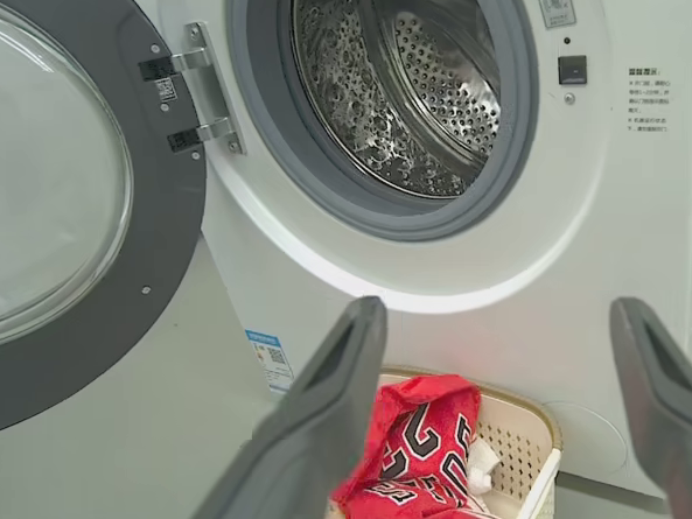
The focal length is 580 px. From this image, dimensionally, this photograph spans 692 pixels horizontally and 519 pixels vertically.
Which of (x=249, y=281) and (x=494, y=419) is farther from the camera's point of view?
(x=249, y=281)

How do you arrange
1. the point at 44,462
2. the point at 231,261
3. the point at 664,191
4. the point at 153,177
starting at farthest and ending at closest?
the point at 44,462, the point at 231,261, the point at 153,177, the point at 664,191

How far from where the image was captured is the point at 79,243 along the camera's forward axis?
557mm

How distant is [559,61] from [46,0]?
428 mm

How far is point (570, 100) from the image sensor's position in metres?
0.42

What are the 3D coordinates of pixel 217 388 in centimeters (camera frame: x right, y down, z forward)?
(-20.5, 20.8, 96.6)

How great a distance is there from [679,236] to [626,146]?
8.1 cm

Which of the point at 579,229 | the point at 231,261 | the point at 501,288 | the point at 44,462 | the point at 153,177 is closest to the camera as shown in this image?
the point at 579,229

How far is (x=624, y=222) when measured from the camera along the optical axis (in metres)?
0.42

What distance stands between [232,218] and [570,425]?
448 millimetres

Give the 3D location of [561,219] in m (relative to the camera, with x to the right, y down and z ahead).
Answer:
(0.180, -0.036, 0.466)

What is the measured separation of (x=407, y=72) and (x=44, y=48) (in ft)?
1.03

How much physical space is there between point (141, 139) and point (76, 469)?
1.734ft

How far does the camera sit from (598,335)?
18.90 inches

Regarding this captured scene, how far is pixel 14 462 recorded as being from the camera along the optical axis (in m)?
0.93

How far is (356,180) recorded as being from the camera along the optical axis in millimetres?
657

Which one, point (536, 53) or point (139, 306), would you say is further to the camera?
point (139, 306)

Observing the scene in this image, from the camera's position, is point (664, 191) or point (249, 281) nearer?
point (664, 191)

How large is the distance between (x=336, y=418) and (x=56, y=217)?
0.51 metres

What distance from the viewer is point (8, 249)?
510 mm

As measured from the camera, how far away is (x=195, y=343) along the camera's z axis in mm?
1124

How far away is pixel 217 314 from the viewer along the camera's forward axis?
47.58 inches

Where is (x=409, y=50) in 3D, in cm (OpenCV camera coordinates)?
(6.4, -21.7, 60.9)
